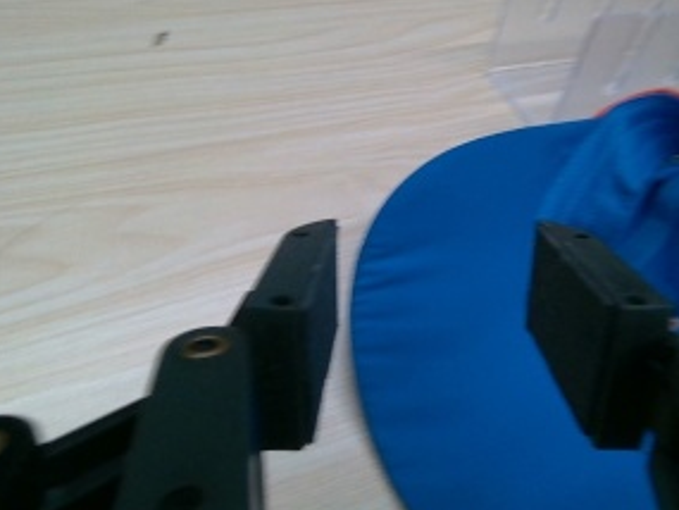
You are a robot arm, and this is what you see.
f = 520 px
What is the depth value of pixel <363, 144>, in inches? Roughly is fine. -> About 10 inches
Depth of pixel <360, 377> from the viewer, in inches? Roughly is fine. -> About 7 inches
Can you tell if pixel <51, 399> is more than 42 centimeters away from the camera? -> No
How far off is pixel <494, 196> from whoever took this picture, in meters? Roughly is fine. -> About 0.18 meters
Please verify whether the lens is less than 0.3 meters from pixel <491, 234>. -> Yes
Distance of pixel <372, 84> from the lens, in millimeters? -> About 280 millimeters
